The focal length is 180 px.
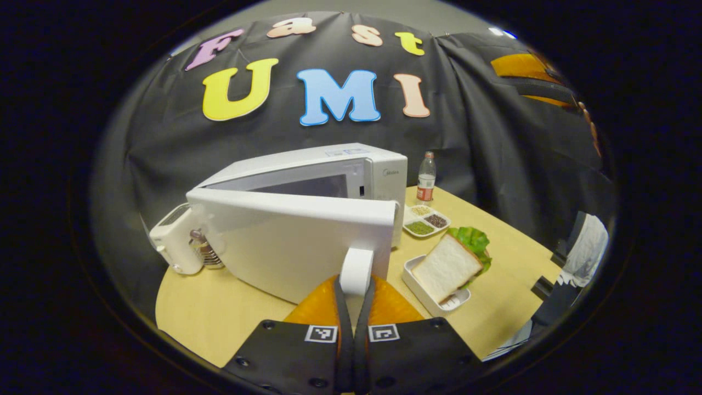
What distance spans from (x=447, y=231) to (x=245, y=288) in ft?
1.541

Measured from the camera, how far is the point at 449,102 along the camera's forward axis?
0.740 meters

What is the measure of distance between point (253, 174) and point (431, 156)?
0.541 metres

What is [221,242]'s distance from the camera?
207 millimetres

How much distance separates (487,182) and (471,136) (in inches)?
12.39

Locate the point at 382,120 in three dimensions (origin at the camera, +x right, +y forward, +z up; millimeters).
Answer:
(144, 720, 417)

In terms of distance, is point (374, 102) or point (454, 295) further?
point (374, 102)

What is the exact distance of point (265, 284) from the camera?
0.252 metres

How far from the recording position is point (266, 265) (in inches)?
7.79

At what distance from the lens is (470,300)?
24.9 cm

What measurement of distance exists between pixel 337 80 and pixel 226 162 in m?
0.601

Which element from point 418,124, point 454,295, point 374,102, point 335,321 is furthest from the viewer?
point 418,124

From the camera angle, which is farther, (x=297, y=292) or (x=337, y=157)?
(x=337, y=157)

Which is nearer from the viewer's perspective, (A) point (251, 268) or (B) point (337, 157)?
(A) point (251, 268)

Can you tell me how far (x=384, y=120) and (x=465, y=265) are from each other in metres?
0.735

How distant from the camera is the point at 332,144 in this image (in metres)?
0.699

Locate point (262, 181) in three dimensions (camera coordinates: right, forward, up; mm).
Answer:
(-154, 279, 38)

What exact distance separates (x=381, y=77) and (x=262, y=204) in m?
0.860

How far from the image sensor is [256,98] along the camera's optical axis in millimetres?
493

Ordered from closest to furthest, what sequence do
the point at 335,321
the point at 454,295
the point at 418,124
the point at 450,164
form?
the point at 335,321 < the point at 454,295 < the point at 418,124 < the point at 450,164

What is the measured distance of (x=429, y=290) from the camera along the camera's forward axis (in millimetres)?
265

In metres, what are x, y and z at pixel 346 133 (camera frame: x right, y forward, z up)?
(-0.020, 0.699, 0.330)

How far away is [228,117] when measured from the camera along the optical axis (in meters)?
0.477
